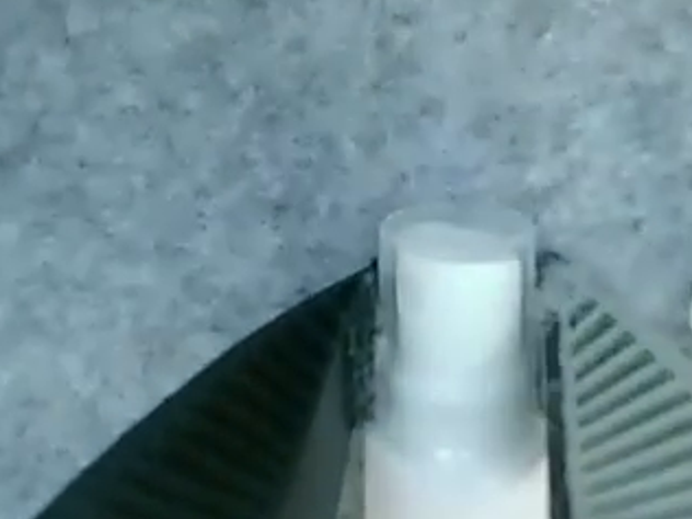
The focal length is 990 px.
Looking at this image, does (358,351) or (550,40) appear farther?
(358,351)

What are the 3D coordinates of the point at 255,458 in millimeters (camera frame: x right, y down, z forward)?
(-9, 19, 100)

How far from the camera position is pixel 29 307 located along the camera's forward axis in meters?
0.121

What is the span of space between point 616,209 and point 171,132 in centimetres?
4.9

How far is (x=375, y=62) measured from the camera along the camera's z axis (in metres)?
0.101

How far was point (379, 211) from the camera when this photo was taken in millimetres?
108

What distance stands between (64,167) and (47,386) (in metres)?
0.029

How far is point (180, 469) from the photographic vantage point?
99 millimetres

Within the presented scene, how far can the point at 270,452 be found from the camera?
10.1 cm

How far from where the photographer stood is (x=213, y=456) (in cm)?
10.0

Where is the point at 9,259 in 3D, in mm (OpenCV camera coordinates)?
(-39, 0, 119)

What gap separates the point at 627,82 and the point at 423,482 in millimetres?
50

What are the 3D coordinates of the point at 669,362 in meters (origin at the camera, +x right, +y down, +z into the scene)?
(0.034, 0.011, 0.105)

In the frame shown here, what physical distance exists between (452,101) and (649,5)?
0.072 ft

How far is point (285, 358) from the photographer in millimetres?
112

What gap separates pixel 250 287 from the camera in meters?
0.115

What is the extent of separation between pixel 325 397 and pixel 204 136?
0.031 m

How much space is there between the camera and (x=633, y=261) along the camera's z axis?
10.6 centimetres

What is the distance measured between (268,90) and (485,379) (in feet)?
0.128
